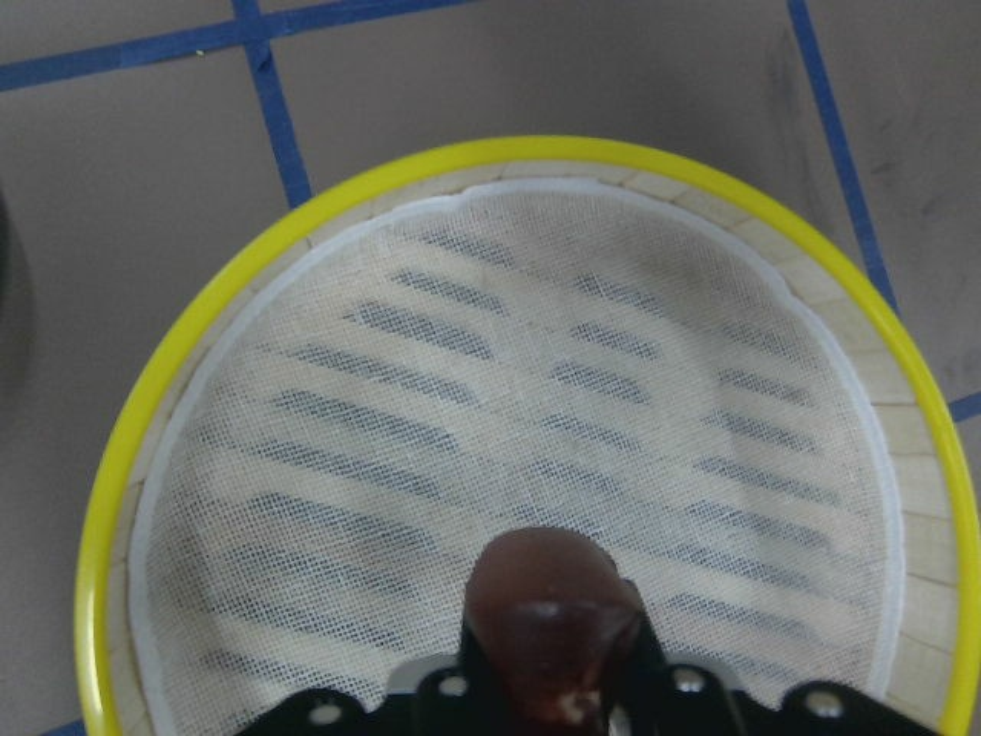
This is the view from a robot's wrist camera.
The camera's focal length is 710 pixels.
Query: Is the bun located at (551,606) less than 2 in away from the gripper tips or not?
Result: yes
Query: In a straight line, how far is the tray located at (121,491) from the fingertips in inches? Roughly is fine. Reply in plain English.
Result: The fingertips are 4 in from the tray located at (121,491).
